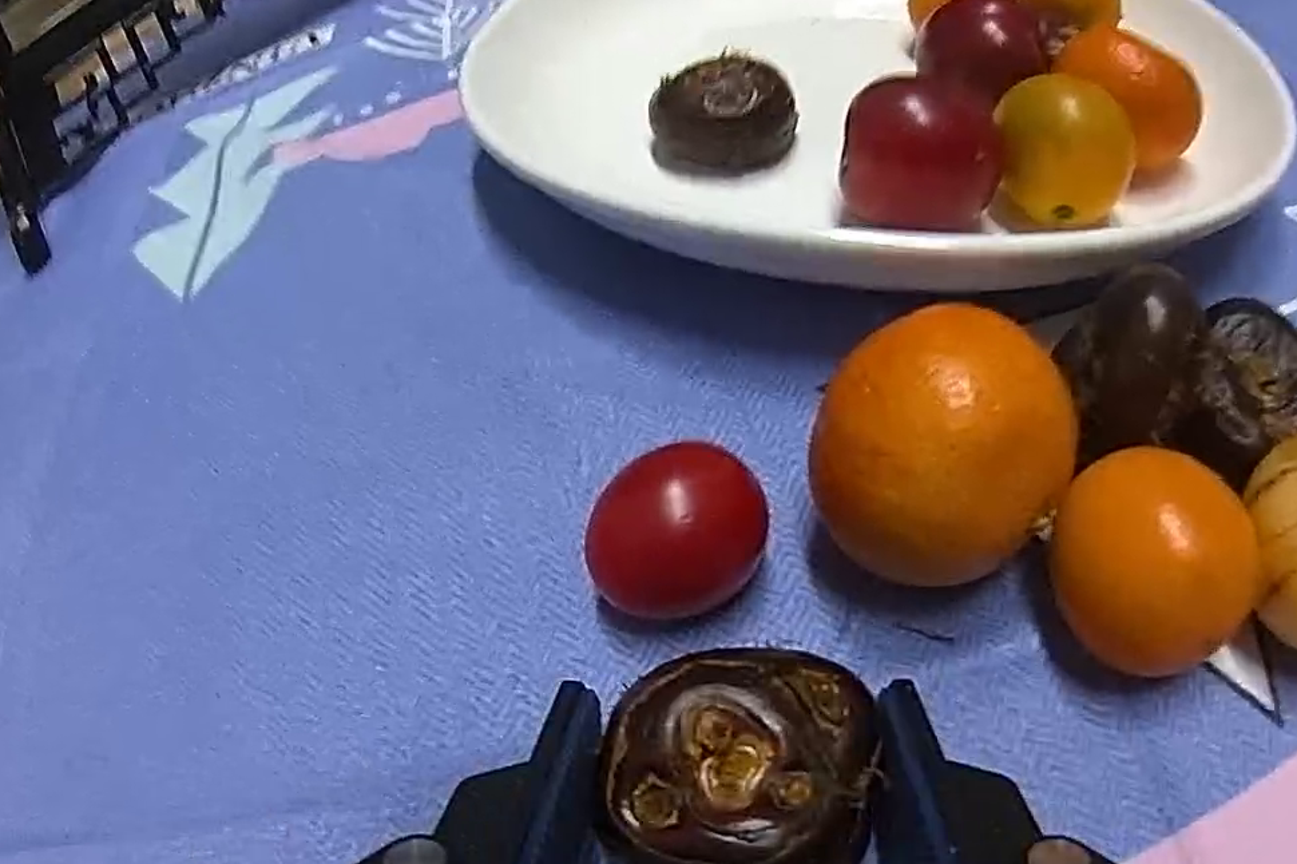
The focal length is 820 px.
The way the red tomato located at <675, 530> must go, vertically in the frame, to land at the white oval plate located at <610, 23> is up.
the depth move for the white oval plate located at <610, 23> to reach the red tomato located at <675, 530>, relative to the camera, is closer
